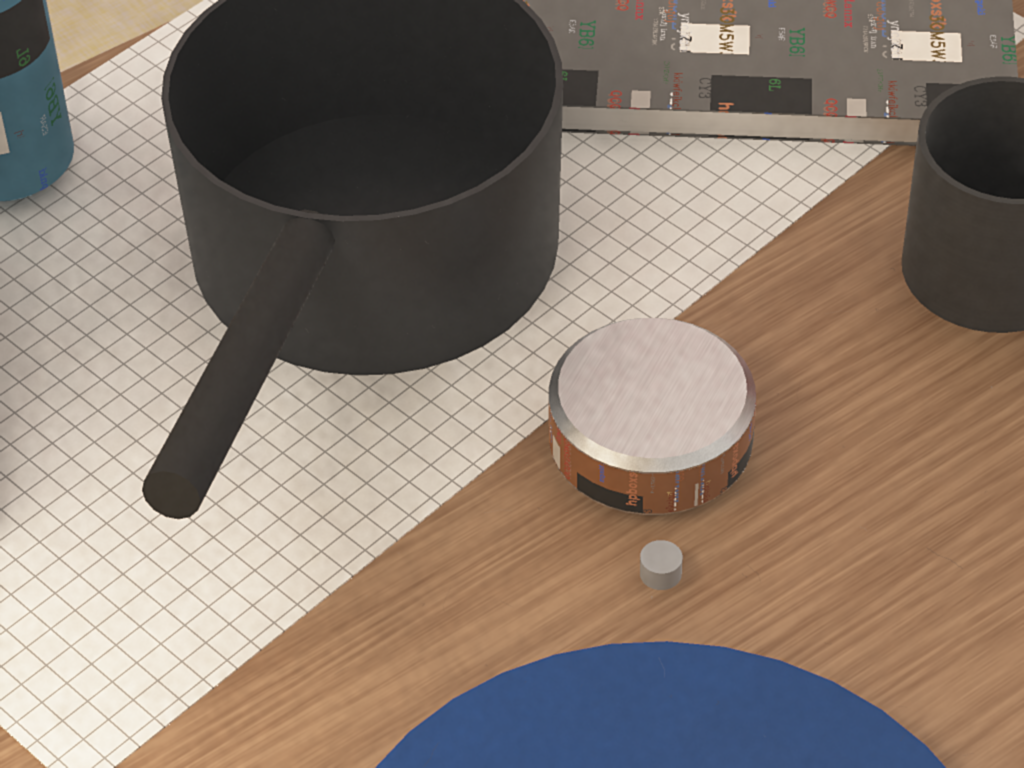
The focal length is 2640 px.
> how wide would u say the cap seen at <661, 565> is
1.6 cm
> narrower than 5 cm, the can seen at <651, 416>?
no
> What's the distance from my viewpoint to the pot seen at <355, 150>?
121.9 cm
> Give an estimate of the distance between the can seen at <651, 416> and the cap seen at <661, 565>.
6.2 cm
